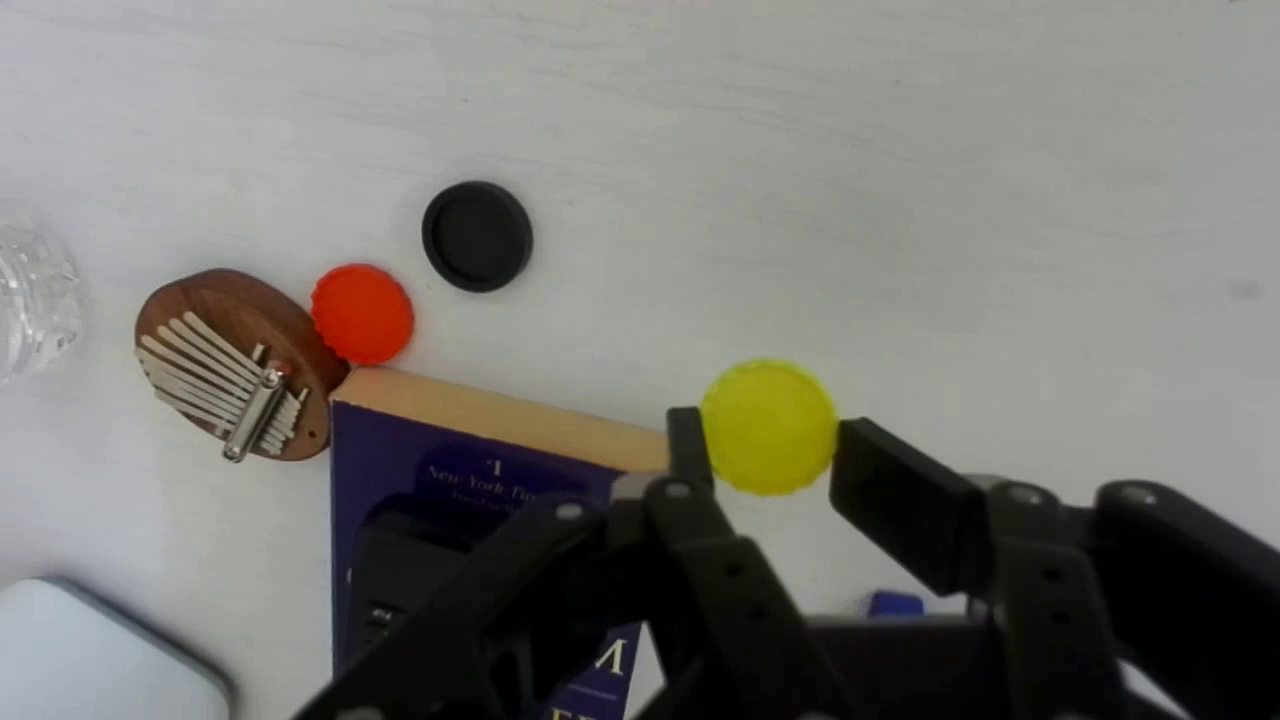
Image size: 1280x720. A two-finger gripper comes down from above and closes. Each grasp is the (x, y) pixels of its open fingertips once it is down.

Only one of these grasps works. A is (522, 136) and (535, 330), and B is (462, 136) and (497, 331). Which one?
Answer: B

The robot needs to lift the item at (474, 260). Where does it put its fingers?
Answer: [[432, 150], [524, 316]]

